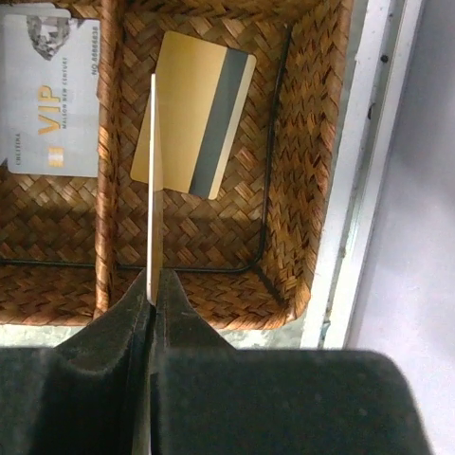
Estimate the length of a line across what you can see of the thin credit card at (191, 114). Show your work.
Actual size ≈ 8.5 cm
Edge pixels: (170, 188), (212, 42)
Apparent size = √((212 - 170)² + (188 - 42)²) = 152 px
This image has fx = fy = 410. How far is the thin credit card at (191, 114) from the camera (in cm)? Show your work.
Distance from the camera = focal length × actual size / apparent size = 410 × 8.5 / 152 = 22.9 cm
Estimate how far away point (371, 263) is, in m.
0.294
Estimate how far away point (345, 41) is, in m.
0.164
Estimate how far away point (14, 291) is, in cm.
21.3
